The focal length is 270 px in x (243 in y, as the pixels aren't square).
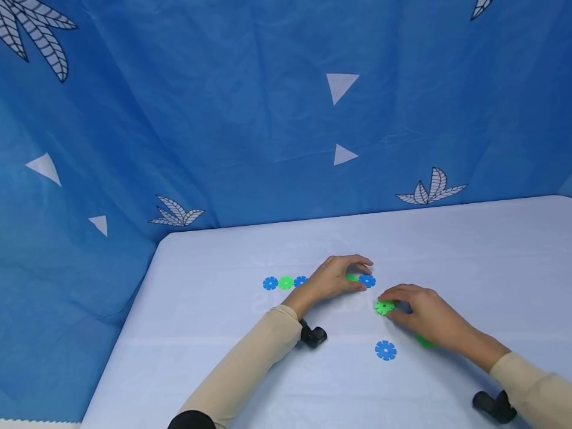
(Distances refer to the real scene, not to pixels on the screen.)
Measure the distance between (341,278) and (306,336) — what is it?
0.409 feet

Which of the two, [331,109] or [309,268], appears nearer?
[331,109]

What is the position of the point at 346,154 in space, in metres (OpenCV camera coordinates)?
(0.119, -0.132, 0.541)

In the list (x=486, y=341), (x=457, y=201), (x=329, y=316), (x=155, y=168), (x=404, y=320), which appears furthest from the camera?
(x=457, y=201)

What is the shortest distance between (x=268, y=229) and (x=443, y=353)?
17.59 inches

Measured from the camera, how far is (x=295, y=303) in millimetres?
449

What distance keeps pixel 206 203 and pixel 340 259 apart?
34.8 centimetres

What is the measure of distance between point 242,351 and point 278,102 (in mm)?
421

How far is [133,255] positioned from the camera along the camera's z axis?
0.59m

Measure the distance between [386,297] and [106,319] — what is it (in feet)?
1.73

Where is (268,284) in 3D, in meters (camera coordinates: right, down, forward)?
(-0.037, 0.164, 0.576)

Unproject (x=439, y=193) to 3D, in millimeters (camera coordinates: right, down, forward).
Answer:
(352, -54, 630)

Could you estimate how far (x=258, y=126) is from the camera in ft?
1.58

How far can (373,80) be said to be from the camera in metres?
0.43

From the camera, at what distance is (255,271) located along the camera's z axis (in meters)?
0.60

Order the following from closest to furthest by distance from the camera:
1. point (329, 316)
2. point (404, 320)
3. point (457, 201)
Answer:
point (404, 320) < point (329, 316) < point (457, 201)

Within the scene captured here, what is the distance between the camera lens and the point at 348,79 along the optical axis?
426mm

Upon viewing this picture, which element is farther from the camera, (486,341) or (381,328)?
(381,328)

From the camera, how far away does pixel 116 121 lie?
0.50 metres

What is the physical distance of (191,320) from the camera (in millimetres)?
542

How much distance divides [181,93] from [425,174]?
0.51 meters

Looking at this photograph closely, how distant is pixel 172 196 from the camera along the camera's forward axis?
63.9 cm

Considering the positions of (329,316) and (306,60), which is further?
(329,316)
